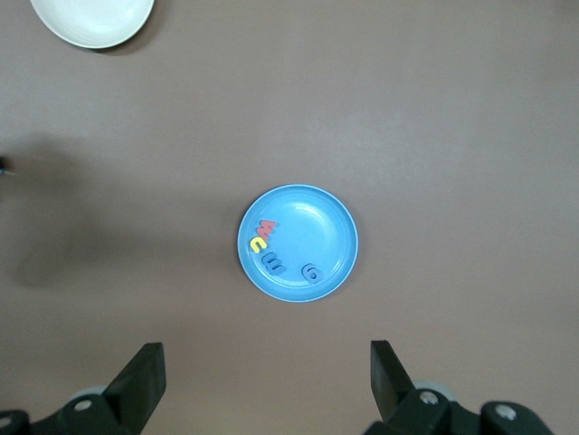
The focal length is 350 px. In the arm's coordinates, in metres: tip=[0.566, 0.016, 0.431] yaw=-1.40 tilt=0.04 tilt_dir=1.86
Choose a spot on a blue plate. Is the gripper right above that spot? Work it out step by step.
Blue plate: pixel (298, 235)
Where the gripper would land: (292, 223)
Error right in the picture ~ 0.010 m
Error up in the picture ~ -0.019 m
Picture right, in the arm's axes = (cos(yaw), sin(yaw)) = (cos(-1.40), sin(-1.40)) = (0.170, -0.985)
Picture up, in the arm's axes = (-sin(yaw), cos(yaw)) = (0.985, 0.170)
Move = error right * picture right + error up * picture up = 0.010 * (0.170, -0.985) + (-0.019) * (0.985, 0.170) = (-0.017, -0.013) m
New position = tip + move = (0.566, 0.016) + (-0.017, -0.013) = (0.549, 0.003) m
Length of the move = sqrt((-0.017)**2 + (-0.013)**2) = 0.021 m
Lined up (within 0.02 m)? 0.021 >= 0.02, so no
